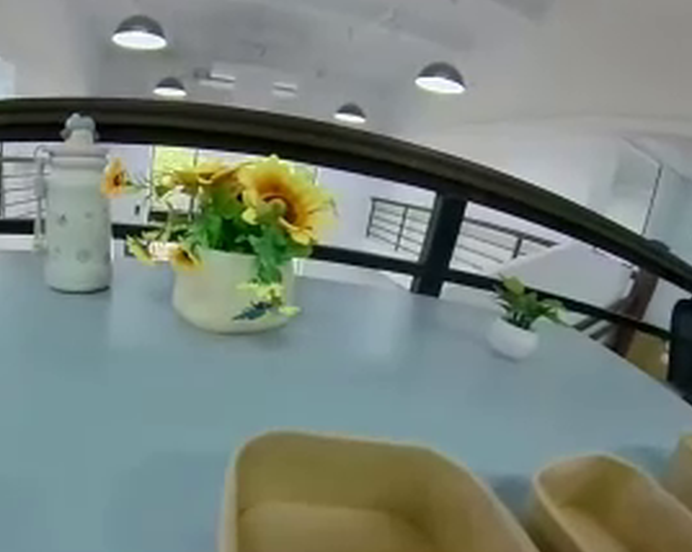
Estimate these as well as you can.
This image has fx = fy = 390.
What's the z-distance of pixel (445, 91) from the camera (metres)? 4.333 metres
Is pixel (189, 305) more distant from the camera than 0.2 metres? yes
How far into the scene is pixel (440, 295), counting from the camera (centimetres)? 90.7 centimetres
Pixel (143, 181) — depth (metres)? 0.328 metres
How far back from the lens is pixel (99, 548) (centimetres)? 10.9 centimetres
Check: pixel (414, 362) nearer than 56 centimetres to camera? yes
